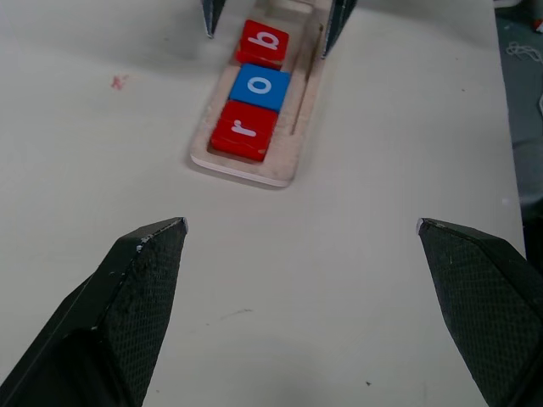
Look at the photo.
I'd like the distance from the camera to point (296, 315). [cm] 16 centimetres or so.
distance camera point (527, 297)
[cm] 6 centimetres or so.
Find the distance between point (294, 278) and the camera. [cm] I'd say 16 centimetres.
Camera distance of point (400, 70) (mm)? Roughly 234 millimetres from the viewpoint.
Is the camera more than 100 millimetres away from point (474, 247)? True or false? False
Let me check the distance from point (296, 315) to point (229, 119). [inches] approx 4 inches
